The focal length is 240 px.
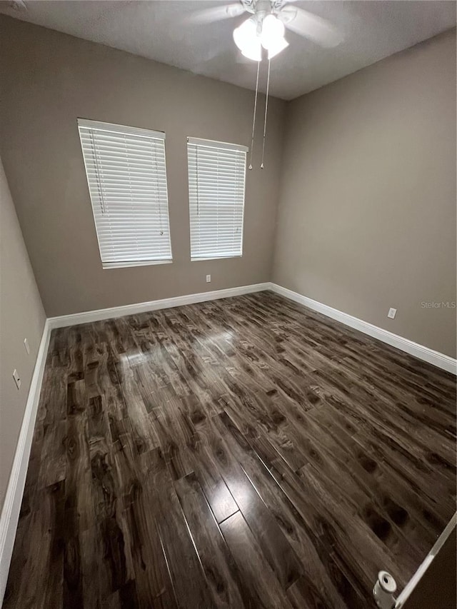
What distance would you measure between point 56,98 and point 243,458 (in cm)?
335

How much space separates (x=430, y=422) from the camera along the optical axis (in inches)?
65.5

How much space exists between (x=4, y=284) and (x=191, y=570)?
1.88 metres

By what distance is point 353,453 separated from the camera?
4.70 feet

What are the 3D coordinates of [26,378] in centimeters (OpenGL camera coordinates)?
(-138, -51, -162)

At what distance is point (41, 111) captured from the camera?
216 cm

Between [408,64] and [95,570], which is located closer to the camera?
[95,570]

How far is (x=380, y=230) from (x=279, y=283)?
5.63 feet

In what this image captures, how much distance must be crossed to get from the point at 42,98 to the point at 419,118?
11.1 feet

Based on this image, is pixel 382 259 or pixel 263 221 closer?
pixel 382 259

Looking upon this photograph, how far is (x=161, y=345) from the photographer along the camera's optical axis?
2.49 m

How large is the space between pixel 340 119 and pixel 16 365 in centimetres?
380

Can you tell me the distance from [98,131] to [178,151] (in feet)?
2.74

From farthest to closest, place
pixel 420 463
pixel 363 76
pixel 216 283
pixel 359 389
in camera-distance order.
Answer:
pixel 216 283 → pixel 363 76 → pixel 359 389 → pixel 420 463

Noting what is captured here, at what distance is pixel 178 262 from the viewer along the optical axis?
10.7 feet

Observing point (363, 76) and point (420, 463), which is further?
point (363, 76)

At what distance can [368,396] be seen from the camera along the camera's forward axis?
1875mm

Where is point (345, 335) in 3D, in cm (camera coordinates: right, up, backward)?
(137, -37, -279)

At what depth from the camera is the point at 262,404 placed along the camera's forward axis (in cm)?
177

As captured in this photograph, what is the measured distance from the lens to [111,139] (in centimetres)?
248

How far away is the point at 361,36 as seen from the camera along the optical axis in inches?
77.3

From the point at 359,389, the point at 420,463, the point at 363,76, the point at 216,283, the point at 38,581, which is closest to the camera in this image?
the point at 38,581

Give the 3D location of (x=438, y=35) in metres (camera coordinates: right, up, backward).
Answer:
(1.69, 2.17, -1.91)
